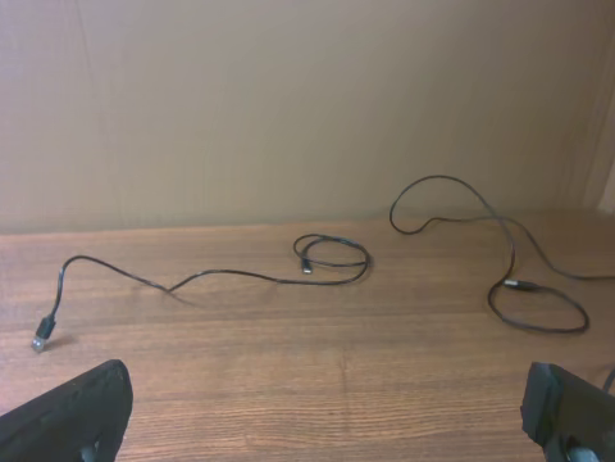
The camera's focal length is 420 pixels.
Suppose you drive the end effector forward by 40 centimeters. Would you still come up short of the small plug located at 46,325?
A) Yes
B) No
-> B) No
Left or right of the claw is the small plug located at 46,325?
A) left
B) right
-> A) left
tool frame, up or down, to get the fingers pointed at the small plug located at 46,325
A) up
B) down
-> B) down
